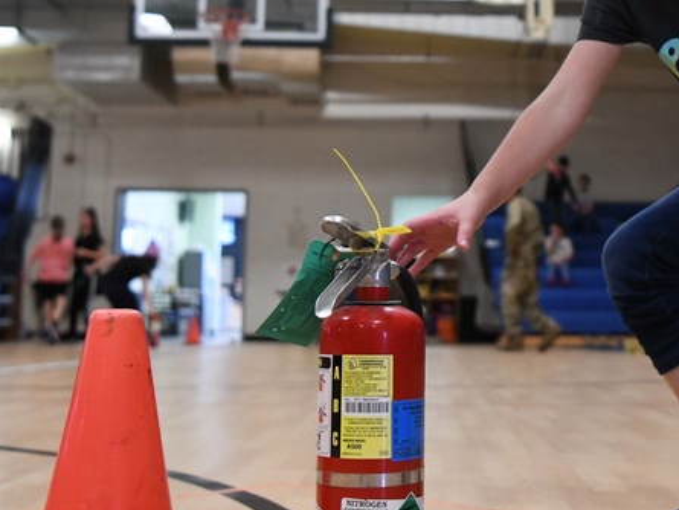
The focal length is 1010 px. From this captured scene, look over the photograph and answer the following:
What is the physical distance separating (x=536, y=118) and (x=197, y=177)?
13.8 meters

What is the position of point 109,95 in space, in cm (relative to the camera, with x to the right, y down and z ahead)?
(-288, -203, 1302)

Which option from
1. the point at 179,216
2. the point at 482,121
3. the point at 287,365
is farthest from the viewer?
the point at 179,216

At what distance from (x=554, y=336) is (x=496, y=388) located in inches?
185

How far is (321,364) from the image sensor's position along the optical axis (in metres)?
1.26

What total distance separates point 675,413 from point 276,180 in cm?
1144

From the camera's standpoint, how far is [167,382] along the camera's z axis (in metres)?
5.83

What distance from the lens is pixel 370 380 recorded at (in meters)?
1.21

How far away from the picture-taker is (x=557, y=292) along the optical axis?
1156cm

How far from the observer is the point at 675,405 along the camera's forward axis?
4147mm

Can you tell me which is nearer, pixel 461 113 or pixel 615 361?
pixel 615 361

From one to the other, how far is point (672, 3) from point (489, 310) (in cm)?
1135

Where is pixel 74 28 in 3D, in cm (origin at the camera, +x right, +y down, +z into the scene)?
(-317, -274, 1241)

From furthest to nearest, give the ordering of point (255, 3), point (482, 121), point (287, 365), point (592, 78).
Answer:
1. point (482, 121)
2. point (255, 3)
3. point (287, 365)
4. point (592, 78)

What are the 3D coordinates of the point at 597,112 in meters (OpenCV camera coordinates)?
(3.86, -2.13, 14.74)

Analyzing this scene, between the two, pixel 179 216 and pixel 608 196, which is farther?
pixel 179 216

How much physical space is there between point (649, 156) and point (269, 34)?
7166mm

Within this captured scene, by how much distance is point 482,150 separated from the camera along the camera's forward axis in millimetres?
14313

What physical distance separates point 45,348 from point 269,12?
3936 mm

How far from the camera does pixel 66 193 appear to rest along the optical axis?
1523 centimetres

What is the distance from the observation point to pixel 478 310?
1282cm

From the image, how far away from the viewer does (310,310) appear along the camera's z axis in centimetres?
138

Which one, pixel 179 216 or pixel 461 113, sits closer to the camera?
pixel 461 113
